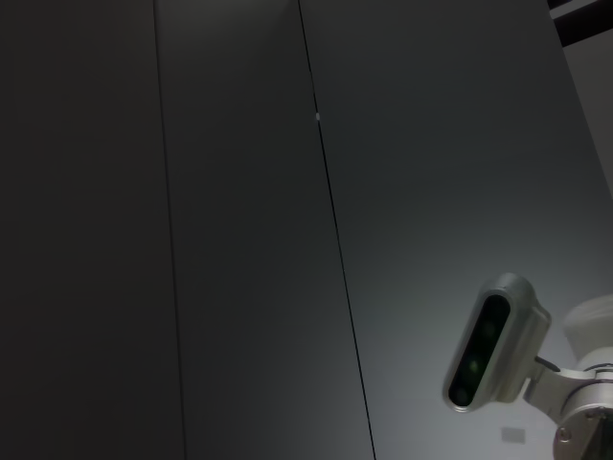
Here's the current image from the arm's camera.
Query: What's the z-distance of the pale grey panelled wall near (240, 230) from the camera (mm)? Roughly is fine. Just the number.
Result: 682
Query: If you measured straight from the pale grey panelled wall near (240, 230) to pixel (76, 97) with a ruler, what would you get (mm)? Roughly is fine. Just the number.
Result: 237
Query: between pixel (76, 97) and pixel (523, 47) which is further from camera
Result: pixel (523, 47)
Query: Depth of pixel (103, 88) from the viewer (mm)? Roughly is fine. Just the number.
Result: 553
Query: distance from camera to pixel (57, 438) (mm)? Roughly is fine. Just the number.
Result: 409
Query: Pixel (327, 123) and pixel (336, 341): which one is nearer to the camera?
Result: pixel (336, 341)
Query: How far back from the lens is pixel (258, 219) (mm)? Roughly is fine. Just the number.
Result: 721
